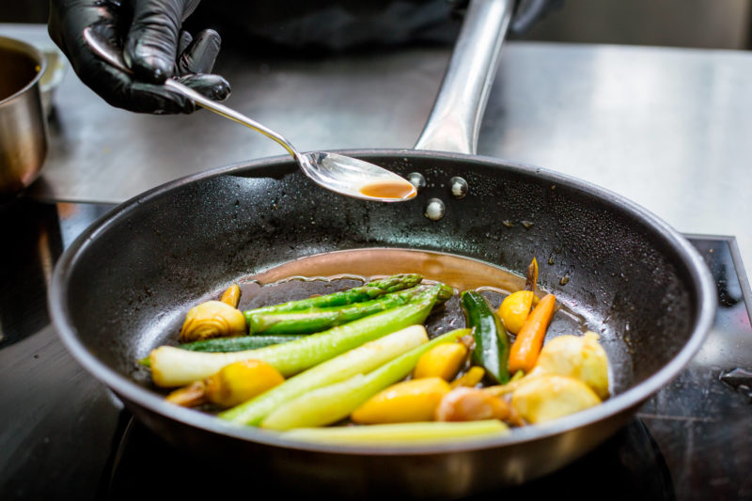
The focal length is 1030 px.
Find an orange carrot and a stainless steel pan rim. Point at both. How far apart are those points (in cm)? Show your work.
Orange carrot: at (531, 336), depth ≈ 47.5 cm
Stainless steel pan rim: at (467, 446), depth ≈ 35.2 cm
Gap in the image plane ≈ 4.9 cm
Depth gap = 47.5 - 35.2 = 12.3 cm
Distance = sqrt(gap in the image plane^2 + depth gap^2) = sqrt(4.9^2 + 12.3^2) = 13.2 cm
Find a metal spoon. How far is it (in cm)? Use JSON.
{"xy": [309, 164], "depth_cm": 53.9}
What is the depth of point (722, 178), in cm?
66.5
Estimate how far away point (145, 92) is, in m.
0.479
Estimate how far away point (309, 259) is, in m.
0.567
